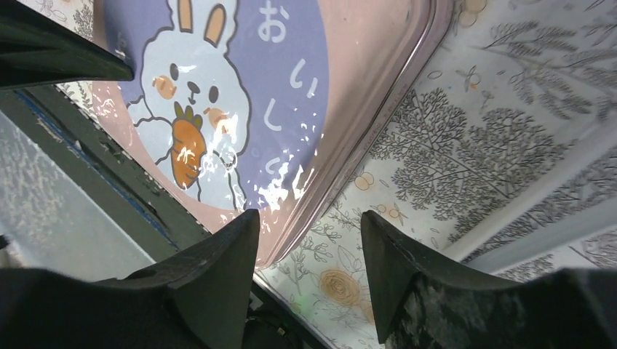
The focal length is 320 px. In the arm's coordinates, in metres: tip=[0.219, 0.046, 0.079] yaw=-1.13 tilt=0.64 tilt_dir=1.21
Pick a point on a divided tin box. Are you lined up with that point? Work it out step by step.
Divided tin box: at (247, 116)
Spot straight below the gripper: (326, 199)
Gap right in the picture ≈ -0.043 m
Gap up in the picture ≈ 0.040 m
Picture right, in the arm's axes = (cos(yaw), sin(yaw)) = (cos(-1.13), sin(-1.13)) = (0.427, -0.904)
Picture up, in the arm's axes = (-sin(yaw), cos(yaw)) = (0.904, 0.427)
Move = gap right * picture right + gap up * picture up = -0.043 * (0.427, -0.904) + 0.040 * (0.904, 0.427) = (0.018, 0.056) m
Goal = tip + move = (0.219, 0.046) + (0.018, 0.056) = (0.237, 0.102) m
Distance to move = sqrt(0.018^2 + 0.056^2) = 0.059 m
Lined up (within 0.02 m)? 0.059 >= 0.02, so no
